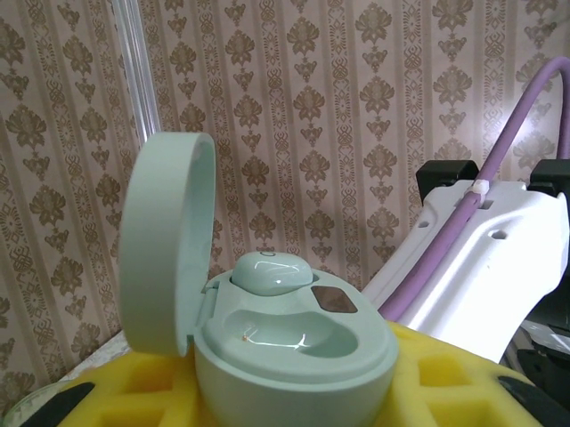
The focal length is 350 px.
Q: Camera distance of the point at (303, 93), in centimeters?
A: 74.0
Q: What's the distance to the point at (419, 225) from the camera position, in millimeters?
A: 181
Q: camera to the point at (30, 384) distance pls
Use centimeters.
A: 56.7
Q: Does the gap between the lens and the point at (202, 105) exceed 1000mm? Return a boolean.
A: False
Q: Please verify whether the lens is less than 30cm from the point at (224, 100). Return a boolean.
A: False
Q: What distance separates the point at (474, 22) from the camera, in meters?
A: 0.627
